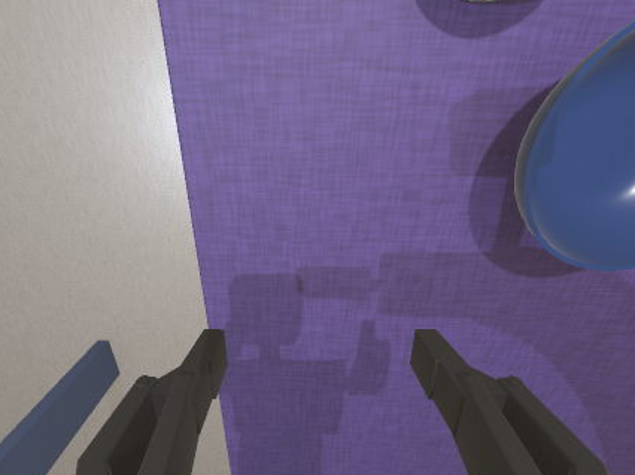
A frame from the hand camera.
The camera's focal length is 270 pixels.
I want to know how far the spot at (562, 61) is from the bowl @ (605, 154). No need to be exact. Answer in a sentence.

As the crow flies, the spot at (562, 61) to the bowl @ (605, 154) is 3 in.

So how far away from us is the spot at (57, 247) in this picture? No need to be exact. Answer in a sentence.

The distance from the camera to the spot at (57, 247) is 42 in.

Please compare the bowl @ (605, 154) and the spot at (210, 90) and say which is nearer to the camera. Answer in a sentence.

Looking at the bowl @ (605, 154) and the spot at (210, 90), what sits nearer the lens is the spot at (210, 90).

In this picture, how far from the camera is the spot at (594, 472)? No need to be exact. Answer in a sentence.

The distance between the lens and the spot at (594, 472) is 3 in.

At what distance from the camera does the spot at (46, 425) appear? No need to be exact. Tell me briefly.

The spot at (46, 425) sits 36 in from the camera.

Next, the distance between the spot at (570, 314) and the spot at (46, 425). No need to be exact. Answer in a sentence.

The actual distance between the spot at (570, 314) and the spot at (46, 425) is close to 62 in.

